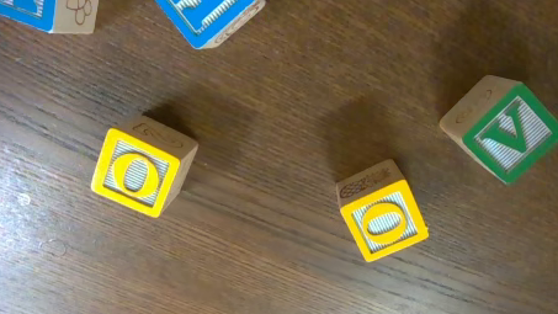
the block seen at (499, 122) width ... 4.0 cm.
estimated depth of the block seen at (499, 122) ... 15.3 cm.
